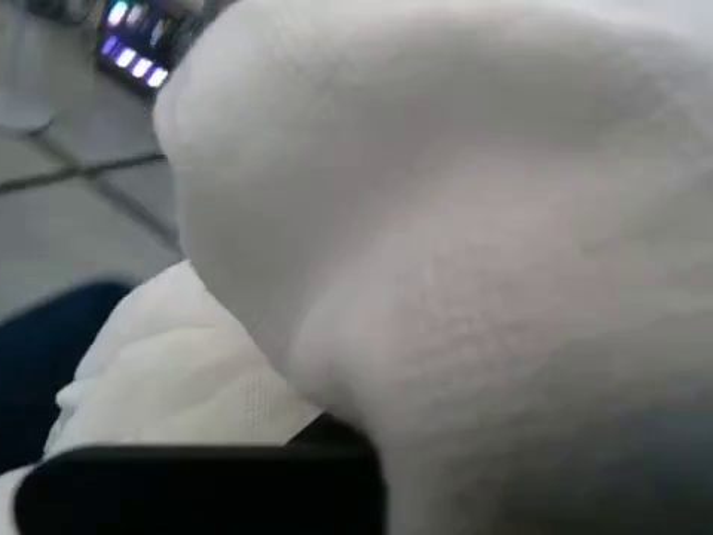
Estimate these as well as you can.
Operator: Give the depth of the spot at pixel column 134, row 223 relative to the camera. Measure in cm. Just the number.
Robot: 206.2
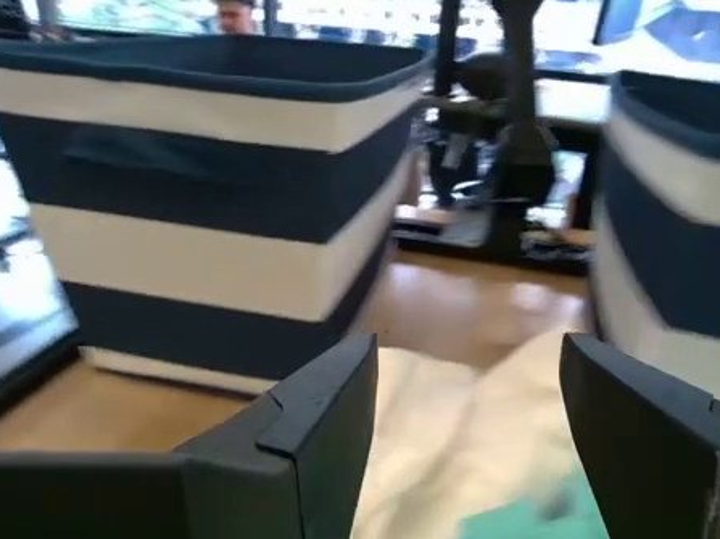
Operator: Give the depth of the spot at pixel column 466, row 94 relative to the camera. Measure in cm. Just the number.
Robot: 113.1
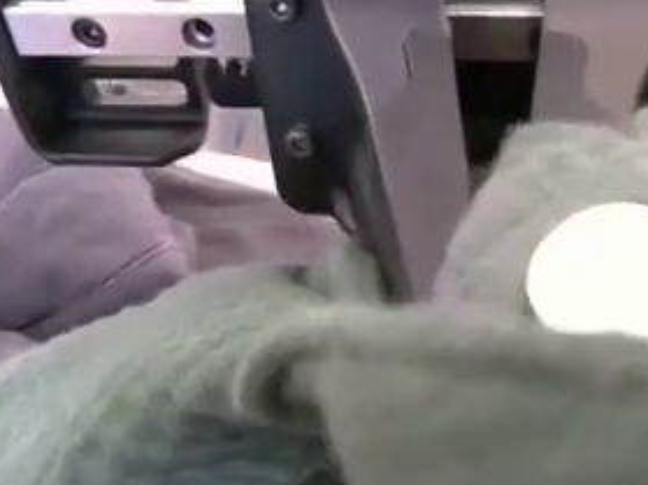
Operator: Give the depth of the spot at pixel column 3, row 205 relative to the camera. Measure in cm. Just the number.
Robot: 32.9
